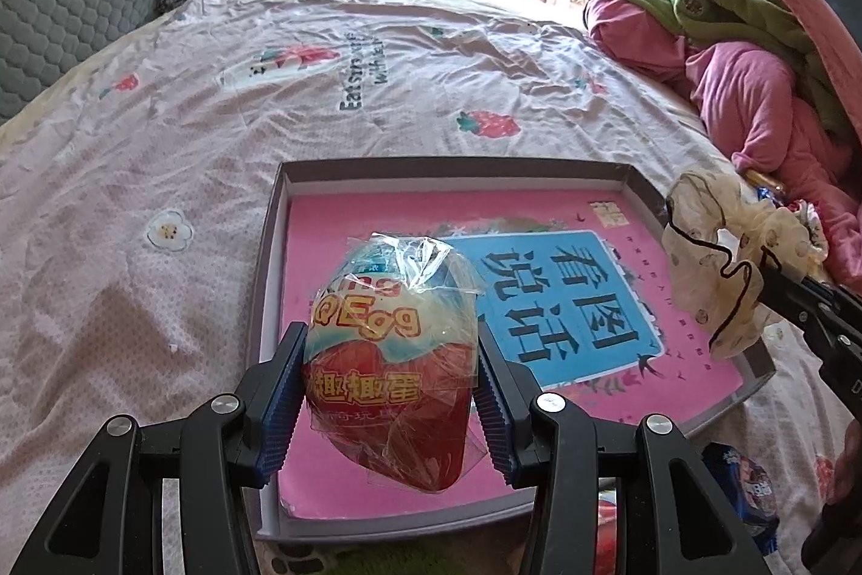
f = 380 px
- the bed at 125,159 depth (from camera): 26.4 centimeters.
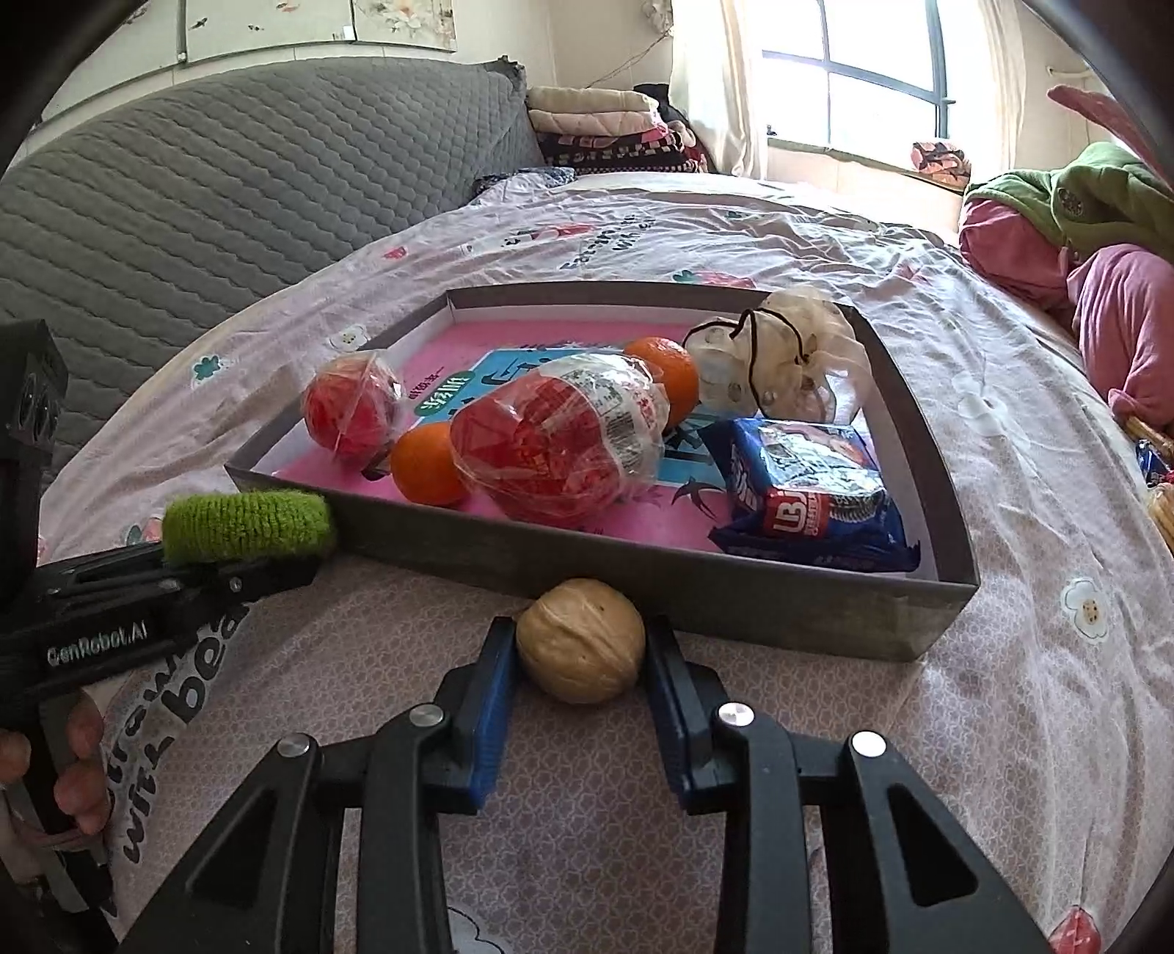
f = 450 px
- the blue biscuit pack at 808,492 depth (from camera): 11.6 centimeters.
